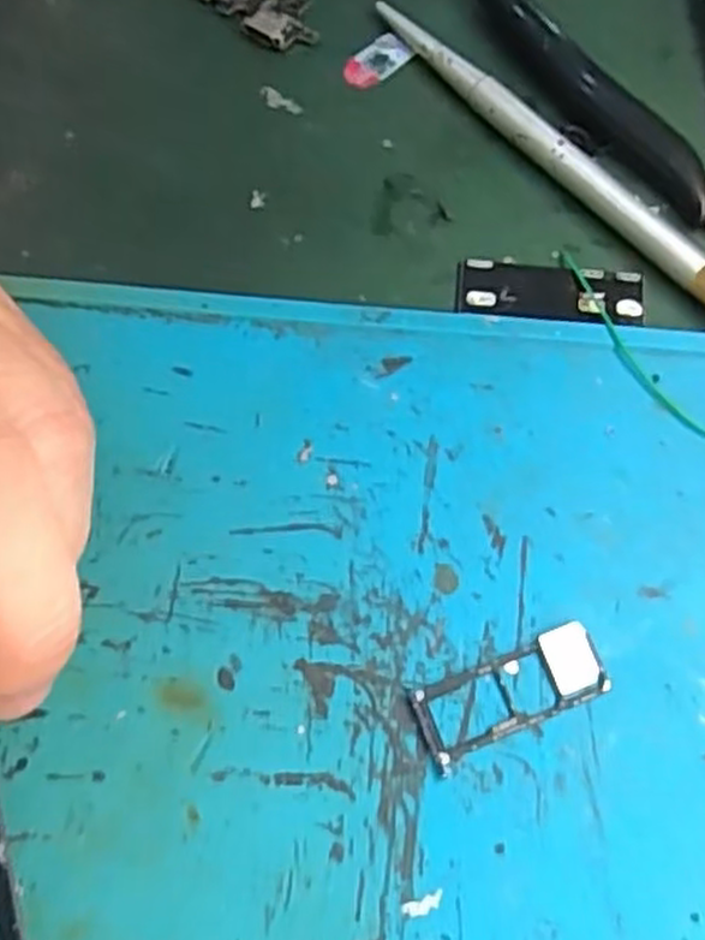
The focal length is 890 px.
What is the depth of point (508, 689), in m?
0.173
